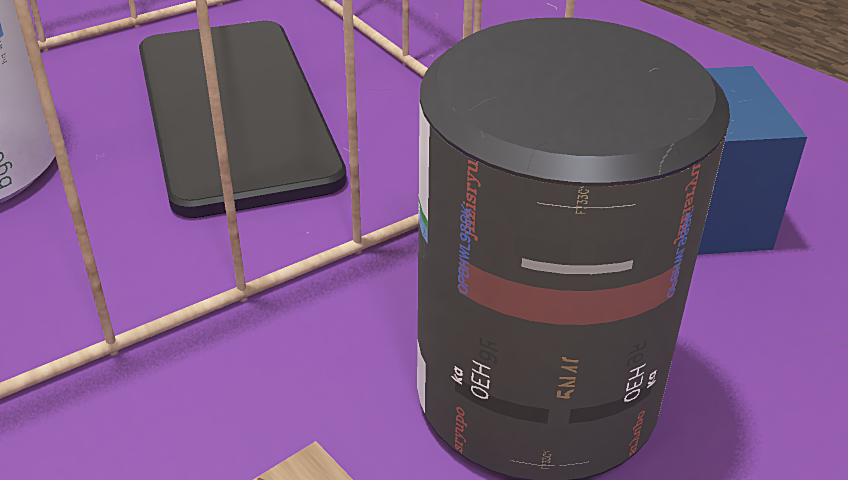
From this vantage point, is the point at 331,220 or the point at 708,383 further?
the point at 331,220

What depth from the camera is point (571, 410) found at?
0.253 meters

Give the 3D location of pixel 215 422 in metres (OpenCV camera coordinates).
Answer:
(-0.062, 0.054, 0.292)

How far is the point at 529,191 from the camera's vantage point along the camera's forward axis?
0.696 ft

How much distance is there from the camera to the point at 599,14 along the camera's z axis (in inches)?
20.02

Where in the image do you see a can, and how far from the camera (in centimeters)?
(558, 238), 21.8 centimeters

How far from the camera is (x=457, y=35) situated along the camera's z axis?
0.488 metres

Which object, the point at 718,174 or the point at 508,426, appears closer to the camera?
the point at 508,426

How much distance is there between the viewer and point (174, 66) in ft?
1.457

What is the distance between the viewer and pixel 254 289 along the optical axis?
333mm

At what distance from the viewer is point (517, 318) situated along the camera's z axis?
0.773ft

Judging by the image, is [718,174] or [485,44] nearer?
[485,44]

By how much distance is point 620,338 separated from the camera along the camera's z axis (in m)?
0.240

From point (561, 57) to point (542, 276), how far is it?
2.23 inches

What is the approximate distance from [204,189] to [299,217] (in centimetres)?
3.7

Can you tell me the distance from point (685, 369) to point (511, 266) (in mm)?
111

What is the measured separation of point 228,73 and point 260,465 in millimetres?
216

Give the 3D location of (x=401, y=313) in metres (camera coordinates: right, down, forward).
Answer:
(-0.008, 0.025, 0.330)
